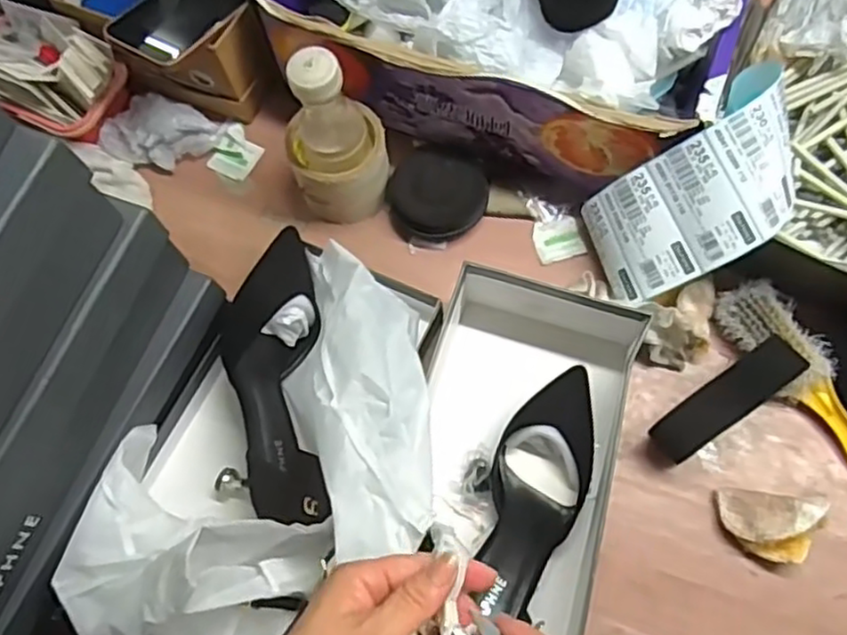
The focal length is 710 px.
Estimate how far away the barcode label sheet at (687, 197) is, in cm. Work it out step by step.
Opposite edges: (606, 278), (788, 126)
True span ≈ 19.3 cm
Span in the image = √((788 - 606)² + (278 - 126)²) = 237 px
Depth = focal length × true span / span in the image = 710 × 19.3 / 237 = 57.8 cm
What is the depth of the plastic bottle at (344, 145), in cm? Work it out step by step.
Opposite edges: (321, 46), (347, 223)
True span ≈ 15.6 cm
Span in the image = √((347 - 321)² + (223 - 46)²) = 179 px
Depth = focal length × true span / span in the image = 710 × 15.6 / 179 = 61.9 cm
